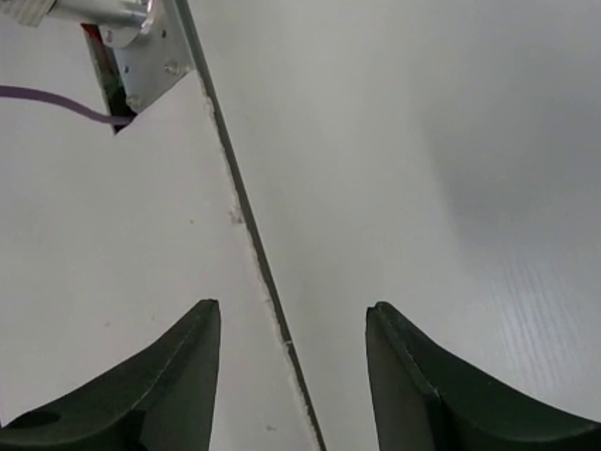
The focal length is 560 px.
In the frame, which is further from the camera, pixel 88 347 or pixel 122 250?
pixel 88 347

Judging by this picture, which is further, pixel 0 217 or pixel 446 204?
pixel 0 217

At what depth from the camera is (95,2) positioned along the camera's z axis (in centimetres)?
42.8

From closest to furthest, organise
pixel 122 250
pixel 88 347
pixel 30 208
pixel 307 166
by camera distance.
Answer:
pixel 307 166 → pixel 122 250 → pixel 88 347 → pixel 30 208

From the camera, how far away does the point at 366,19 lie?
341 mm

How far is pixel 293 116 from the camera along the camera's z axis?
387mm

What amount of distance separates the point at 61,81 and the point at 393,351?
558 millimetres

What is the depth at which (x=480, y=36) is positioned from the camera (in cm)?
29.9

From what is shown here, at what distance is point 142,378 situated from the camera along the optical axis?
92 millimetres

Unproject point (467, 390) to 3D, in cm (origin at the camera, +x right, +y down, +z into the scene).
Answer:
(2.6, 2.6, 8.5)

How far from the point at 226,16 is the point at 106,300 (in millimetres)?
309

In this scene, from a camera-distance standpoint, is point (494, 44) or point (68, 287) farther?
point (68, 287)

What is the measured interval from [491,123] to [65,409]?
273mm

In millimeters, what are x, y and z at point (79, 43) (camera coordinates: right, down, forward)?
(-213, -176, 538)

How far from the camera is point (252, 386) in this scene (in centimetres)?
44.1

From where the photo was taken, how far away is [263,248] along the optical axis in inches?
16.58

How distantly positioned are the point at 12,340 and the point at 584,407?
689 mm

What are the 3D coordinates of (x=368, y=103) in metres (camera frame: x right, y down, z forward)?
(0.042, -0.076, 0.348)

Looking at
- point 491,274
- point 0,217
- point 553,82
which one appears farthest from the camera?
point 0,217

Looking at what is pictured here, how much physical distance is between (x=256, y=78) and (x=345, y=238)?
13.5 centimetres

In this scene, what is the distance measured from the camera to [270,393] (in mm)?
429

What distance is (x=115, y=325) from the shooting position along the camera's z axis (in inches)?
22.00

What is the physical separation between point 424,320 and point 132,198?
11.82 inches
